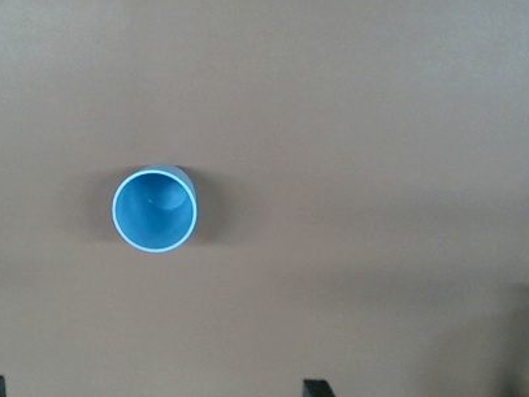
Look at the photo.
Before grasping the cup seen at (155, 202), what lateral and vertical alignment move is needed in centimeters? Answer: 2.7 cm to the left and 1.8 cm up, roughly.
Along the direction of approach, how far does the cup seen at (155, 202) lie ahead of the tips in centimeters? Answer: The cup seen at (155, 202): 41.3 cm.
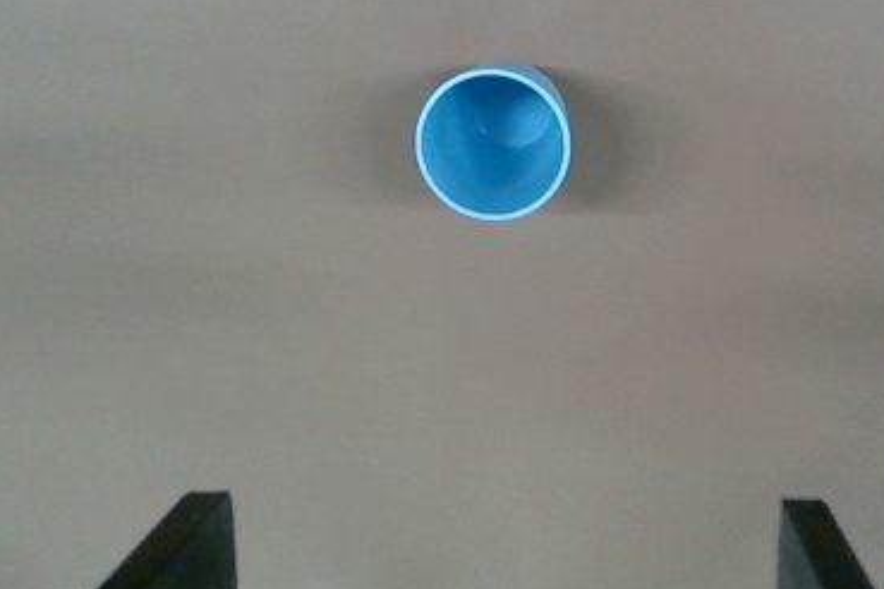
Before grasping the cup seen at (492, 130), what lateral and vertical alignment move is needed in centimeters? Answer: 3.7 cm to the left and 4.4 cm up, roughly.
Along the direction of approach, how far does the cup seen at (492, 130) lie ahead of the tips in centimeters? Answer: The cup seen at (492, 130): 41.9 cm.
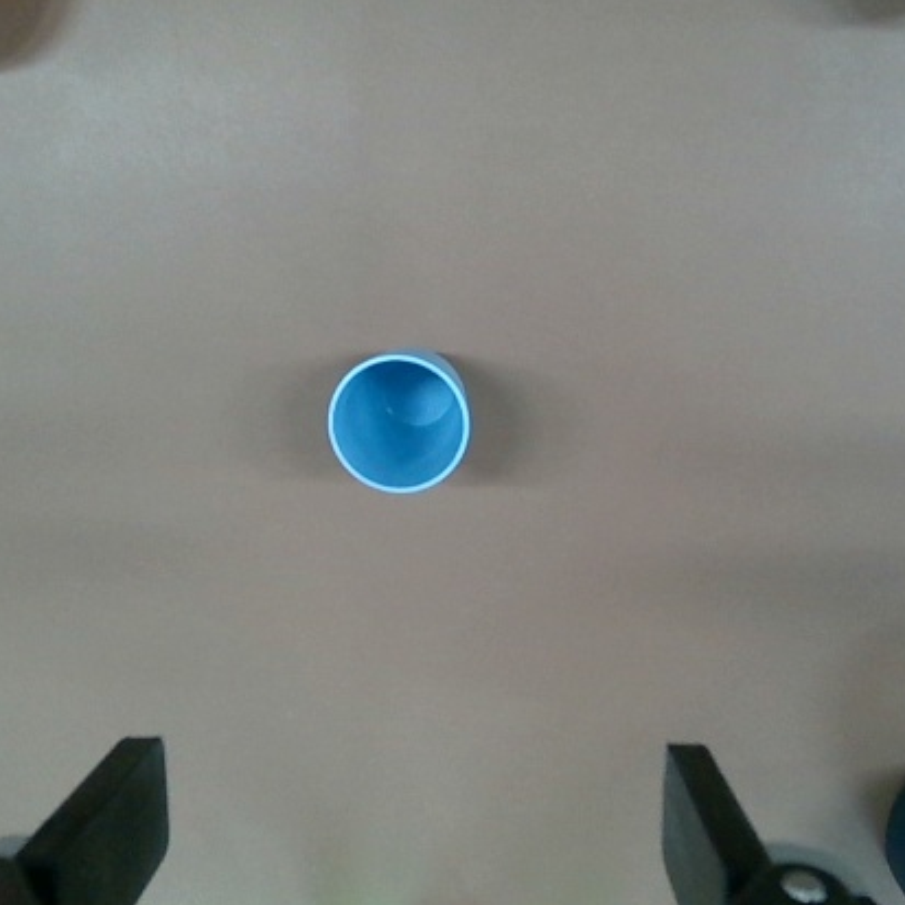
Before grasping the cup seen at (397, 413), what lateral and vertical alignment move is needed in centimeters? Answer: 4.0 cm to the left and 4.0 cm up, roughly.
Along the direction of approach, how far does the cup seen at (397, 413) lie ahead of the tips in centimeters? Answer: The cup seen at (397, 413): 42.0 cm.
